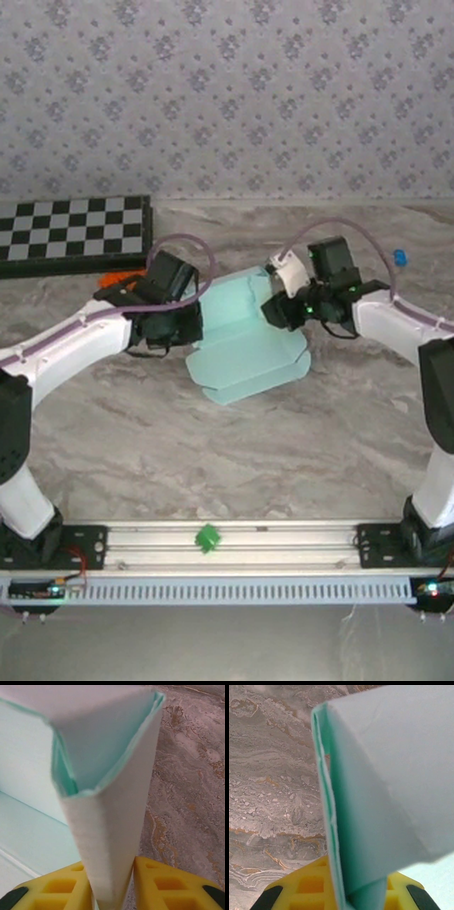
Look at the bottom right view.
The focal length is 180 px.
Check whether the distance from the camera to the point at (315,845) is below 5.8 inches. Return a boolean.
false
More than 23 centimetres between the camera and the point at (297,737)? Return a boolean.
false
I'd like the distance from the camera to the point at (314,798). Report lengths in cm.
Around 18.4 centimetres.
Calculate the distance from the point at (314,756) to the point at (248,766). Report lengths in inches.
Around 2.4 inches, point to point.
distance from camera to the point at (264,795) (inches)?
6.7 inches or so.
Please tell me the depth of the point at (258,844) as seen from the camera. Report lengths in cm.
I'd say 17.0 centimetres.
